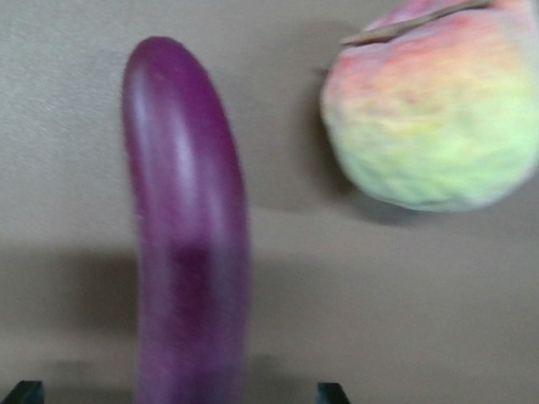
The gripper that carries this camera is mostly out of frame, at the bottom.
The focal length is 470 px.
- Where does the eggplant at pixel (189, 320) sit relative to the end effector, in its frame, along all three axes, in millimetres?
- 3mm to the right; 27mm up; 3mm back
